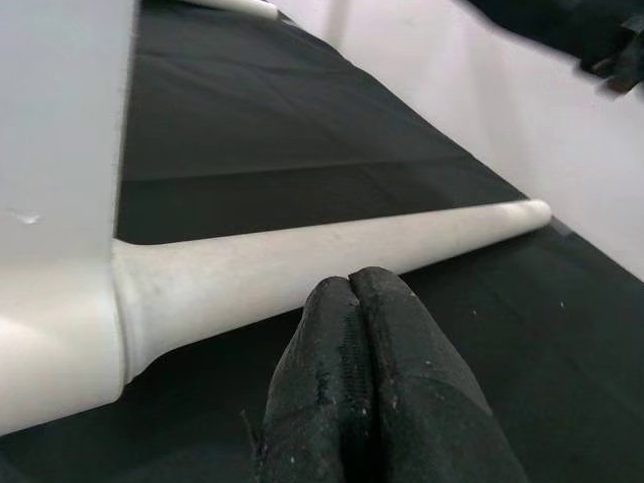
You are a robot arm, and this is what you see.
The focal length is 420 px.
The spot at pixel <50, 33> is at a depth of 81 millimetres.
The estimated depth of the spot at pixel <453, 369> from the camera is 62 millimetres.
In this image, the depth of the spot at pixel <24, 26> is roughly 83 millimetres.
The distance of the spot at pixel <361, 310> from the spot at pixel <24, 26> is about 87 millimetres.
